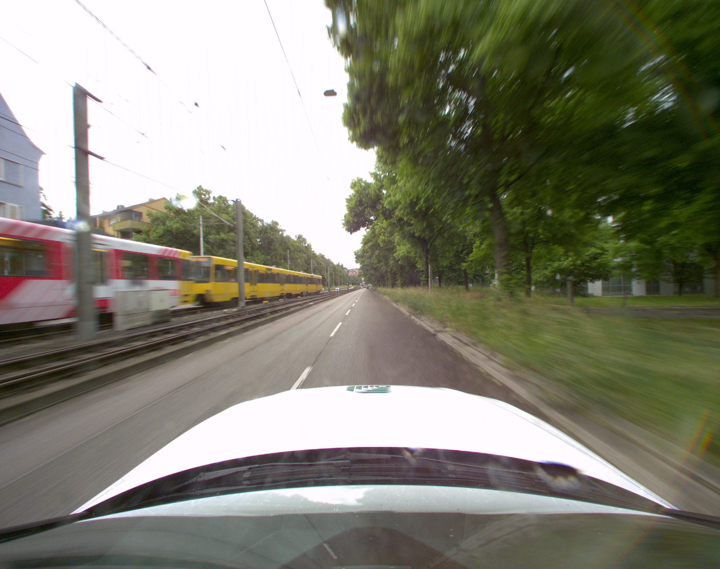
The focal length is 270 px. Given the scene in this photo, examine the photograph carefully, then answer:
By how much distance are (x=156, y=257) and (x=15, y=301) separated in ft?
25.8

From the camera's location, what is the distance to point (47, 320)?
8641 mm

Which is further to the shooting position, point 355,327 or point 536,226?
point 536,226

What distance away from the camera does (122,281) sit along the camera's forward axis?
511 inches

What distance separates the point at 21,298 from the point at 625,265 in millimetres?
30207

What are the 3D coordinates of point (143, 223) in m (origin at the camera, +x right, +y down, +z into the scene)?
(-33.73, -8.97, 41.08)

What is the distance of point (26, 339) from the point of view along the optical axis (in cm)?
770

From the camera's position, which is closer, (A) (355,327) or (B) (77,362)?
(B) (77,362)

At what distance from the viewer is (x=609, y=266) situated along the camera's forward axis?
76.4 feet

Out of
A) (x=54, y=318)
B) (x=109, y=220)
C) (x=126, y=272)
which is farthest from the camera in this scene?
(x=109, y=220)

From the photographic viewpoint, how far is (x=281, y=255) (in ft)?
213

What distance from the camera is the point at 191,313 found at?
50.1ft

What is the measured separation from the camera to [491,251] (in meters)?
19.7

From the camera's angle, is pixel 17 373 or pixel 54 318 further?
pixel 54 318

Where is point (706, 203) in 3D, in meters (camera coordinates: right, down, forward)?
(10.27, -2.37, 8.10)

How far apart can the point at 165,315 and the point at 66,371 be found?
7482 mm

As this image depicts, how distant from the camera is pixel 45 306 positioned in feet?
27.8

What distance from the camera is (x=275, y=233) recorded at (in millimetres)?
63241

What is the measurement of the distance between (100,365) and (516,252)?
73.1 ft

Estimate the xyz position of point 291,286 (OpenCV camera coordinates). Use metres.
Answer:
(-9.13, 0.44, 33.50)

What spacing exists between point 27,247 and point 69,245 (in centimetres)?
229

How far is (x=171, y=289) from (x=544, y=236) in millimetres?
21666

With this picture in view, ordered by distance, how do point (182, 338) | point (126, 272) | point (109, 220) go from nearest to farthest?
point (182, 338) → point (126, 272) → point (109, 220)
